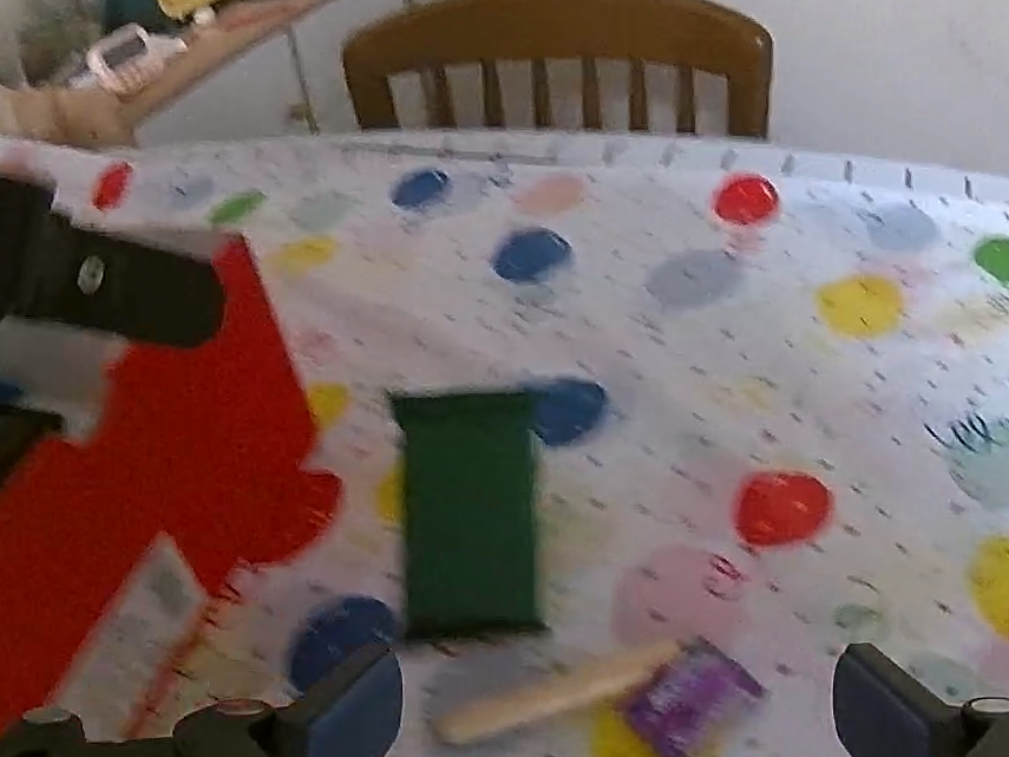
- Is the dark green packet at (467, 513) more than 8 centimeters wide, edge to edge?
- no
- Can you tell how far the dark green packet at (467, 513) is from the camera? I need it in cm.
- about 29.5 centimeters
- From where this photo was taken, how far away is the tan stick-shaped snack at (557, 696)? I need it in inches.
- about 10.5 inches
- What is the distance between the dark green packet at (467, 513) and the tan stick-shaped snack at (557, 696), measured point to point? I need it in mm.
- about 69 millimeters
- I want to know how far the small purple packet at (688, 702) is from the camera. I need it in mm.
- about 262 millimeters
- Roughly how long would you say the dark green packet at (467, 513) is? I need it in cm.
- about 8.4 centimeters
